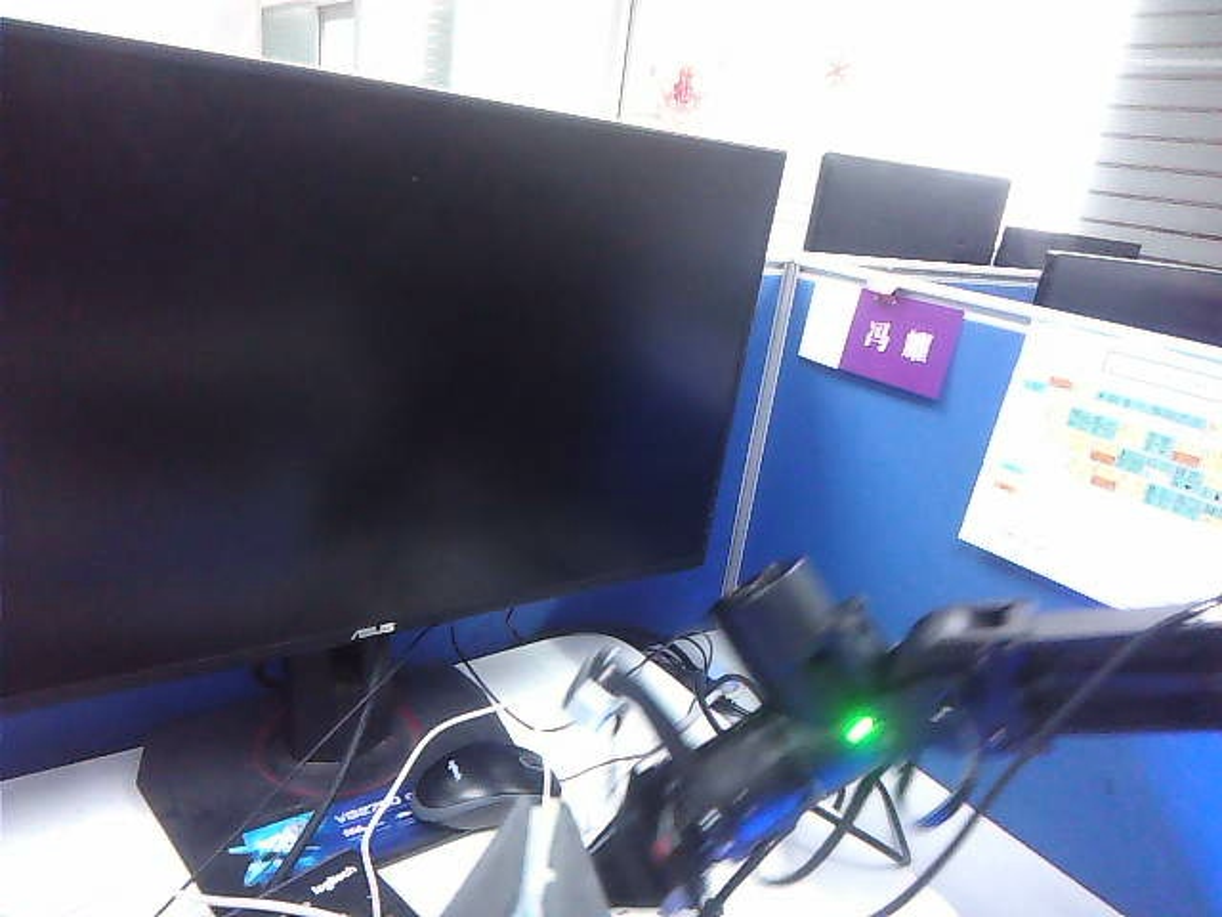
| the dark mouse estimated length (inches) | 3.6 |
